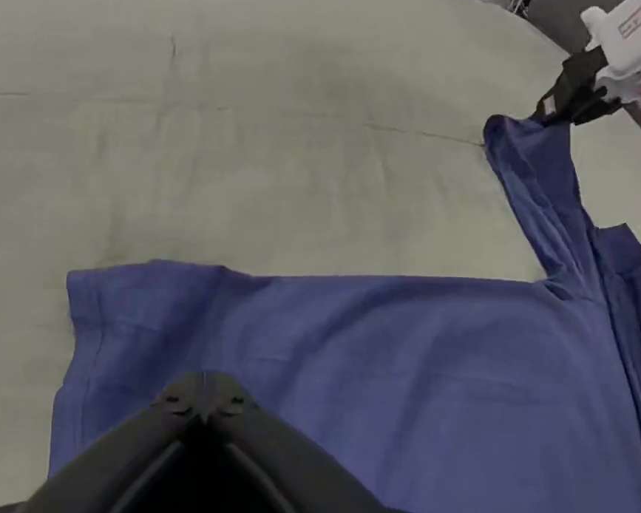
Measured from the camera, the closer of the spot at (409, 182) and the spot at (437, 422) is the spot at (437, 422).
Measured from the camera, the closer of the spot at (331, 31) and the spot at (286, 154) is the spot at (286, 154).
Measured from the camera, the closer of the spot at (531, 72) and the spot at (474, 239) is the spot at (474, 239).
